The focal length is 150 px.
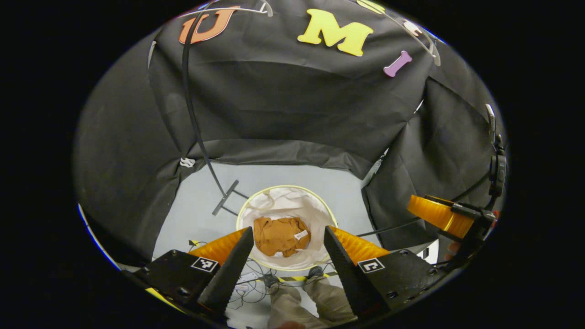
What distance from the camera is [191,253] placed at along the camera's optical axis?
0.074 m

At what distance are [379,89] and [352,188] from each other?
86.3 cm

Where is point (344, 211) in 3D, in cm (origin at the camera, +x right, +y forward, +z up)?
(39.7, 100.0, -37.2)

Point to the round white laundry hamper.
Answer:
(315, 206)

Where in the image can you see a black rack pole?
[193,119]

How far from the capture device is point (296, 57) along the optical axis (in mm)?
458

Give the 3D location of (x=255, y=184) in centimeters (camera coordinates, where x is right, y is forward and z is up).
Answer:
(-27.1, 105.4, -14.2)

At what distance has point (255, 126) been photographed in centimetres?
81.3

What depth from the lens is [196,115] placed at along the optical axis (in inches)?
25.98

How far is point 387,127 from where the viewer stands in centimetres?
85.9

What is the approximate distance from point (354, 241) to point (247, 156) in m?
1.049

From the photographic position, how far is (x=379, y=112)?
0.744 metres

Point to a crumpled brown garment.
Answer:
[281,236]

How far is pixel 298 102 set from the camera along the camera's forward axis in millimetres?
684

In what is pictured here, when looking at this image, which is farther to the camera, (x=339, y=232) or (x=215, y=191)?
(x=215, y=191)

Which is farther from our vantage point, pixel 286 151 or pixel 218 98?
pixel 286 151

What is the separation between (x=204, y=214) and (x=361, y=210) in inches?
46.16

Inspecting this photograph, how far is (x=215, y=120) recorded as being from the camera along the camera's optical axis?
72.4 centimetres

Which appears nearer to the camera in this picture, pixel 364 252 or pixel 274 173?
pixel 364 252

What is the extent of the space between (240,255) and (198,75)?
788mm
